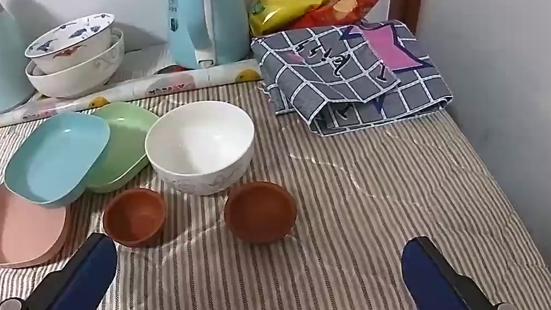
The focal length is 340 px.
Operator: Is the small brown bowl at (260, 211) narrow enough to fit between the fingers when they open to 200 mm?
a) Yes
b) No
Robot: a
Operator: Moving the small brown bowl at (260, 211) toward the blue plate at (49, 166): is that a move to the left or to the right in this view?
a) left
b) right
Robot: a
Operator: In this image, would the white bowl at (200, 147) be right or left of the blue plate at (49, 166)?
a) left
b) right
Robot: b
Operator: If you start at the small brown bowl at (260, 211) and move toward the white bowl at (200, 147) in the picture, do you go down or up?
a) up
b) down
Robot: a
